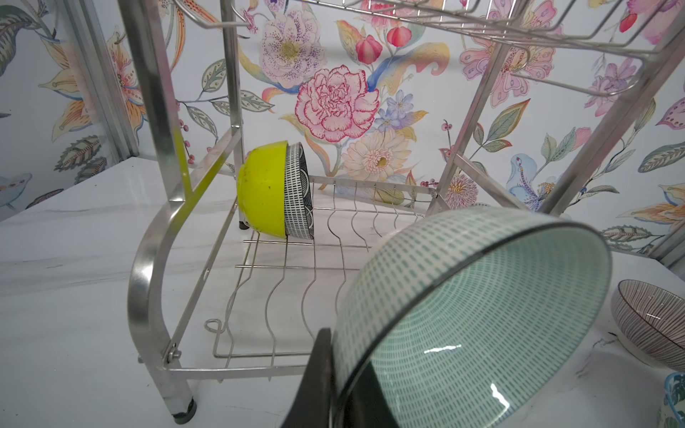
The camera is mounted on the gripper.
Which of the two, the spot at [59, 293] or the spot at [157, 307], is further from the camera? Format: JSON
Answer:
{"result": "spot at [59, 293]"}
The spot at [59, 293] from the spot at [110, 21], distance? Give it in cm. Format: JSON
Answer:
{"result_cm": 43.9}
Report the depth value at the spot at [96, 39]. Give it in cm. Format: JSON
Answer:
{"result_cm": 42.5}
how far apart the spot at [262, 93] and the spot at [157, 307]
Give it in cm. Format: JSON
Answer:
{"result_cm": 41.7}
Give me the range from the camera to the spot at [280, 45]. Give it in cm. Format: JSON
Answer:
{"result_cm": 42.2}
